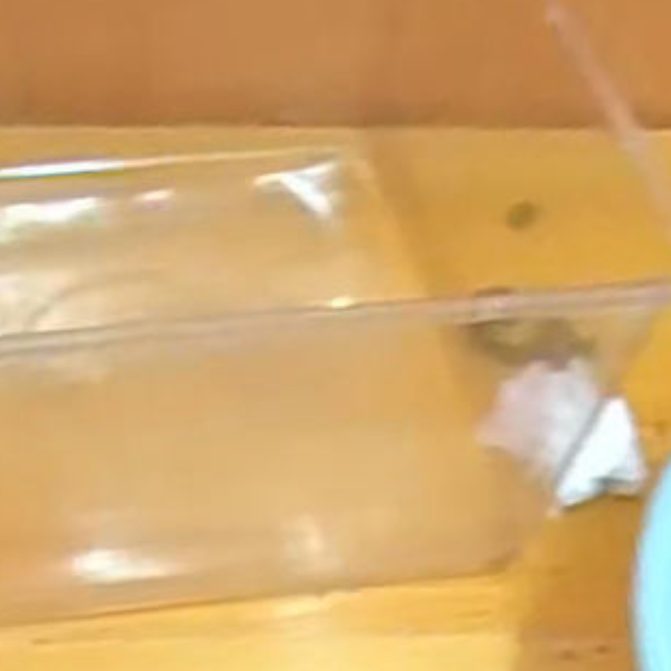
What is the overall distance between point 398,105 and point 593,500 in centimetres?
25.7

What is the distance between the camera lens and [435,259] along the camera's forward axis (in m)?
0.683

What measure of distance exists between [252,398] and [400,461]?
6.2cm

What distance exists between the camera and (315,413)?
62.4cm

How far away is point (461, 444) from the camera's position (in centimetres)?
62.1

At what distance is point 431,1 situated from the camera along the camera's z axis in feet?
2.403

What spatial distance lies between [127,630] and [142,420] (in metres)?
0.101

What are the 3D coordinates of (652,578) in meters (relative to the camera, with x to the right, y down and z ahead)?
(0.088, 0.067, 0.447)

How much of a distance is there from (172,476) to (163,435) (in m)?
0.017

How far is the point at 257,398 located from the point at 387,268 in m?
0.091

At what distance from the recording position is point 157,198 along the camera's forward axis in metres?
0.721

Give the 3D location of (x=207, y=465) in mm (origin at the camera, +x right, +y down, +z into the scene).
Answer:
(-49, 50, 609)

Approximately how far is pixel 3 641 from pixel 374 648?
4.93 inches

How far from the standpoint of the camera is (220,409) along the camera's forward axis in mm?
618

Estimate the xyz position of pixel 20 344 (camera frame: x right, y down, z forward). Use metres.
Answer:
(-0.119, 0.003, 0.602)

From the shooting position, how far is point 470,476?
61.3 cm

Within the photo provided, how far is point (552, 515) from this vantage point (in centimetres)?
58.3

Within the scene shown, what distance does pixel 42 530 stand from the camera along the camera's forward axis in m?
0.580

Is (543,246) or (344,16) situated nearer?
(543,246)
